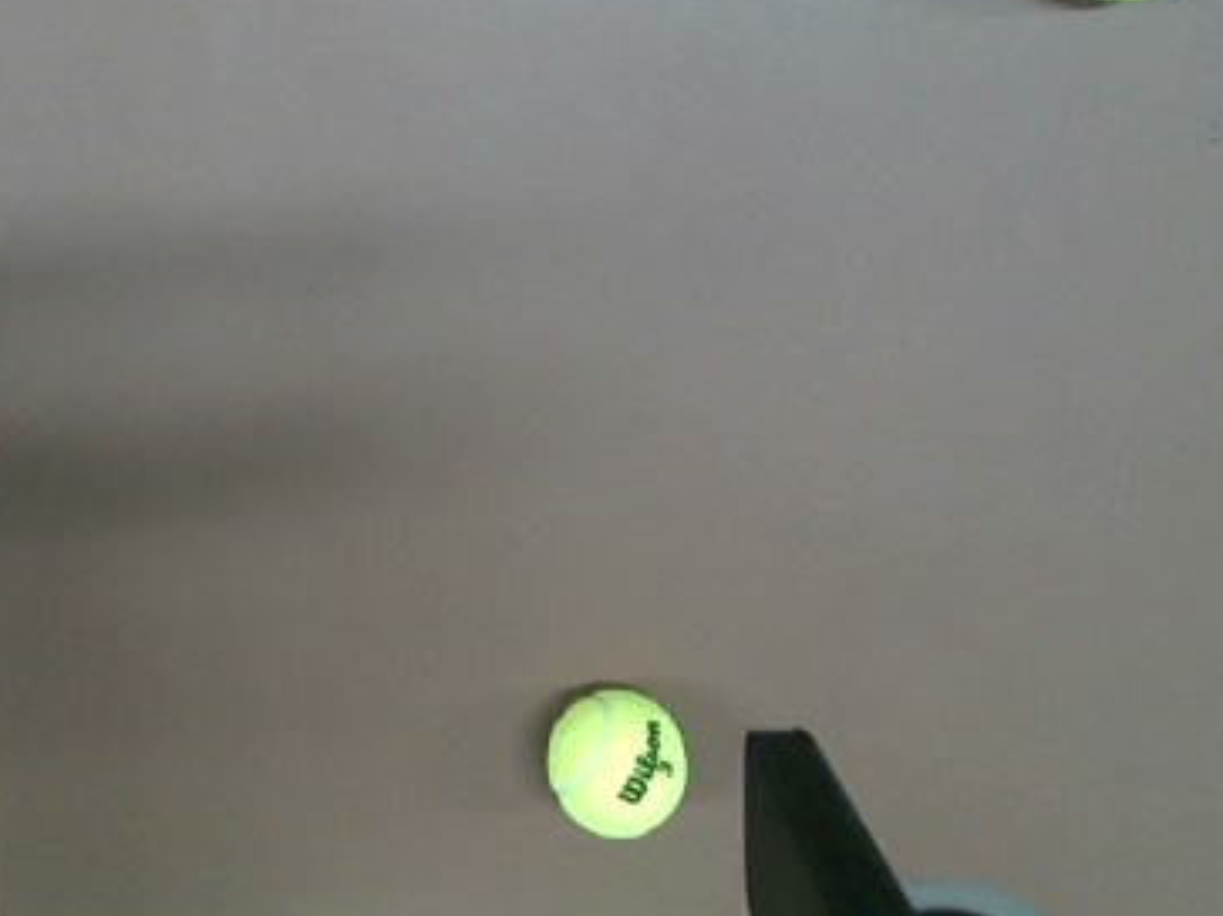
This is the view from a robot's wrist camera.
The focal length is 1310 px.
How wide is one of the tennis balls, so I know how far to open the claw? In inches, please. 2.7
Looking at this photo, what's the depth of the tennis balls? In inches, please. 24.4
